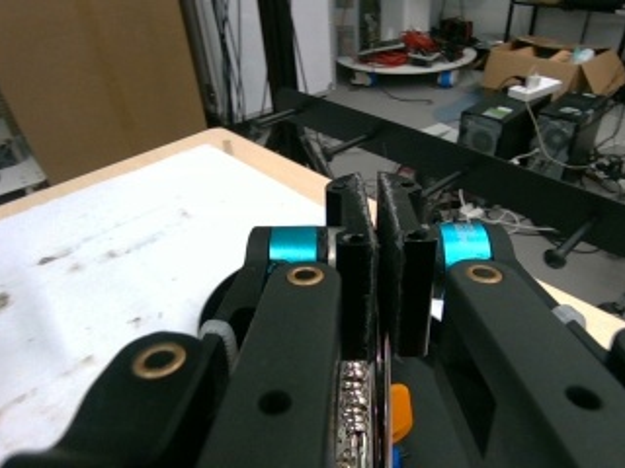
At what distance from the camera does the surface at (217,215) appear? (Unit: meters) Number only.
0.537
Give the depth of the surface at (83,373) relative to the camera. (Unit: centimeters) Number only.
36.1
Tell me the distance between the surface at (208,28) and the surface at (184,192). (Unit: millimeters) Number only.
1573
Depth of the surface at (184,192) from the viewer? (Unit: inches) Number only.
23.3
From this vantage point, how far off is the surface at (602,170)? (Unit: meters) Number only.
1.682
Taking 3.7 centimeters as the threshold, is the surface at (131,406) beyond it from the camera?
yes
